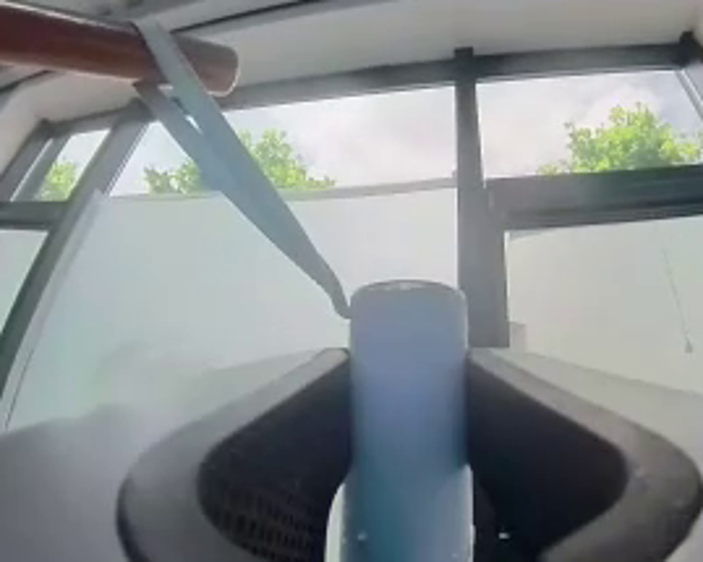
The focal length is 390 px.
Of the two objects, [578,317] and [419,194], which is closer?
[578,317]

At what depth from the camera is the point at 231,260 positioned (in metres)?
1.366

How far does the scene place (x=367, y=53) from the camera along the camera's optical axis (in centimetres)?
142.4

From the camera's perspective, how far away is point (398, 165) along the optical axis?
4.337ft

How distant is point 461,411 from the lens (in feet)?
0.352

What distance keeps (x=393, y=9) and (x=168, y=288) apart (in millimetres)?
1305

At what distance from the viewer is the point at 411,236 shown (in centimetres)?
119.2

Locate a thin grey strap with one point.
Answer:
(244, 179)

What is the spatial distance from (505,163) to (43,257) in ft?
6.204

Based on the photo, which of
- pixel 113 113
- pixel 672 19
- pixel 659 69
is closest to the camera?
pixel 672 19

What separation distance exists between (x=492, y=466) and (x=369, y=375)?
3.9 cm

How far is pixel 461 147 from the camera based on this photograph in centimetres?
114.0

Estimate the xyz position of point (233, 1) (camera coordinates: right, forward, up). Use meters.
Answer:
(-0.539, 1.374, 1.133)

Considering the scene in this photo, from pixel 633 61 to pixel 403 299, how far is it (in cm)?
169.5

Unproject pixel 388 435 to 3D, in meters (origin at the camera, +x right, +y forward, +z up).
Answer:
(0.009, 0.107, -0.041)

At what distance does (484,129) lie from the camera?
50.71 inches

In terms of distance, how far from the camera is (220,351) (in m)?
1.241

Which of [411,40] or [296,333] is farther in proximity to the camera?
[411,40]
